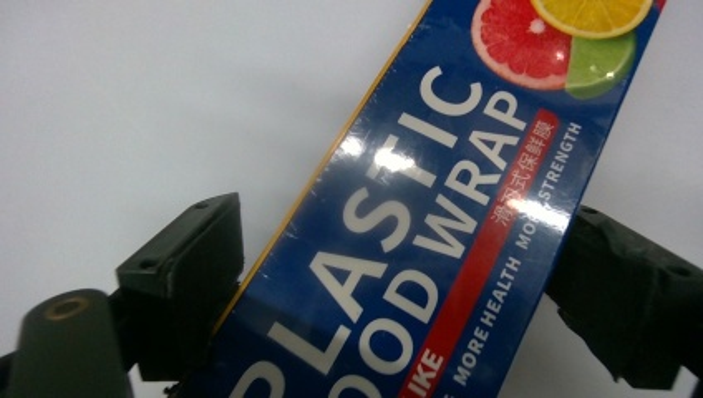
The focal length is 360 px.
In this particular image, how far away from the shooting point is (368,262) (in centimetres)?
7.4

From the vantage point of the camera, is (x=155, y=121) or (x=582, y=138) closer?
(x=582, y=138)

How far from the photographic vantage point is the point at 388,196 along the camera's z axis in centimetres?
7.7

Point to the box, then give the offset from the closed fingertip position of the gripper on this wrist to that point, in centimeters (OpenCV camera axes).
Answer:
(431,224), offset (0.8, -0.1, -3.7)

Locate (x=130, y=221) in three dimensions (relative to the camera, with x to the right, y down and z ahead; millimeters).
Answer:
(-86, 9, 139)

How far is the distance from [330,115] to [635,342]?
0.119 metres

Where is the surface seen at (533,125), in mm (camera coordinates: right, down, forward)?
(40, -16, 79)

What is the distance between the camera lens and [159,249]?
0.222 feet

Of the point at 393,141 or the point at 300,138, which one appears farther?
the point at 300,138

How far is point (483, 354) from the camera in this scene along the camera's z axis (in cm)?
6.8

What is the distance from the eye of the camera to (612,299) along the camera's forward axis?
70mm

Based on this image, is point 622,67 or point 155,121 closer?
point 622,67

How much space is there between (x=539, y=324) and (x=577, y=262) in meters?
0.049

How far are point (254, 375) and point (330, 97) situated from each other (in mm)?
112

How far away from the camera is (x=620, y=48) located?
0.270 feet

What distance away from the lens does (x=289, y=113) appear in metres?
0.150

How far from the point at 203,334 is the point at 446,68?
7.8 centimetres

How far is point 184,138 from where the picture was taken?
150 millimetres
